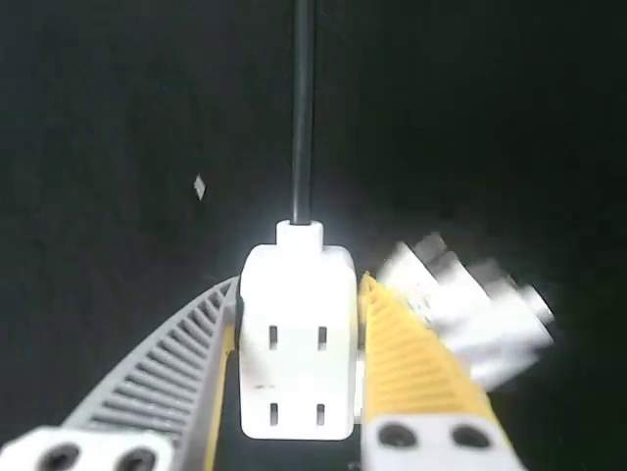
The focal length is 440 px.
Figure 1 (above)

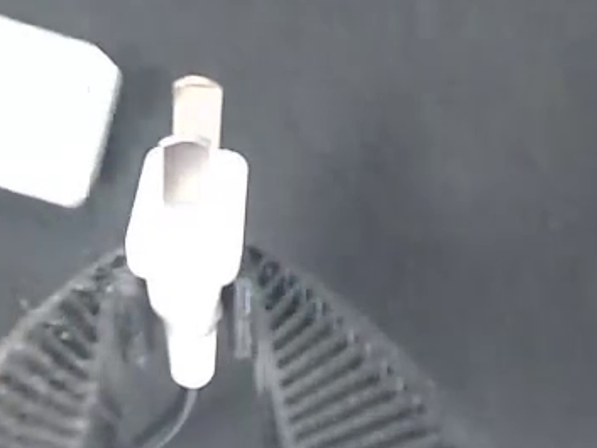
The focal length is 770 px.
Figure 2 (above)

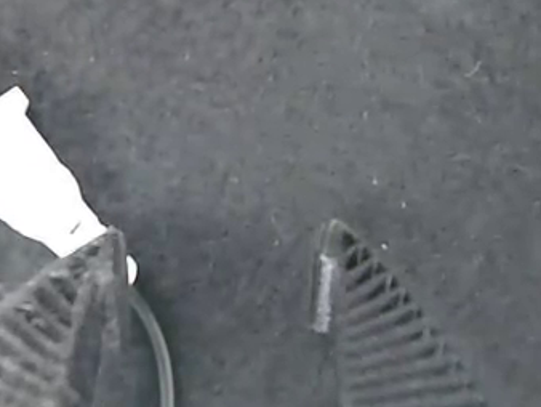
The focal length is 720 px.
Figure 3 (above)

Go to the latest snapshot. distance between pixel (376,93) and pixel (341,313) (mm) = 47
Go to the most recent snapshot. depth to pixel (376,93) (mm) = 136
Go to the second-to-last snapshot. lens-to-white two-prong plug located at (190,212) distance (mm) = 115
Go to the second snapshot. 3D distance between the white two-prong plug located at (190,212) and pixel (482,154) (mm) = 95
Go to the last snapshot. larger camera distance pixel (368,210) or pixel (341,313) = pixel (368,210)
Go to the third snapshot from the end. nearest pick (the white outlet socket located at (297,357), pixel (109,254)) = white outlet socket located at (297,357)
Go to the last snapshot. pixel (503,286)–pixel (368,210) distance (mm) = 29
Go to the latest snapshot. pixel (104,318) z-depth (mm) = 113
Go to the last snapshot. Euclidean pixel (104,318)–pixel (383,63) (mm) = 68
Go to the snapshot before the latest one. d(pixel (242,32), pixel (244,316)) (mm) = 78
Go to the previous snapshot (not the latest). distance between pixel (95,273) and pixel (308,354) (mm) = 37
